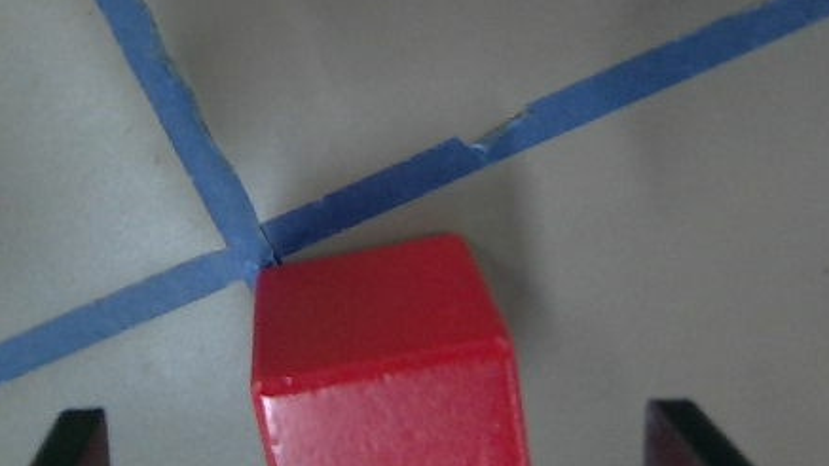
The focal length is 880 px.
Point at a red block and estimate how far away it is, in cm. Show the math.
Position in the image: (391, 417)
Edges: (258, 427), (521, 391)
Span in the image = √((521 − 258)² + (427 − 391)²) = 265 px
Real span ≈ 4.8 cm
Distance = focal length × real span ÷ span in the image = 880 × 4.8 ÷ 265 = 15.9 cm
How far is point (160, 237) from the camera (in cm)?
20.4
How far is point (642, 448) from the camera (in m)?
0.219
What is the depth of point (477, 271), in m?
0.187
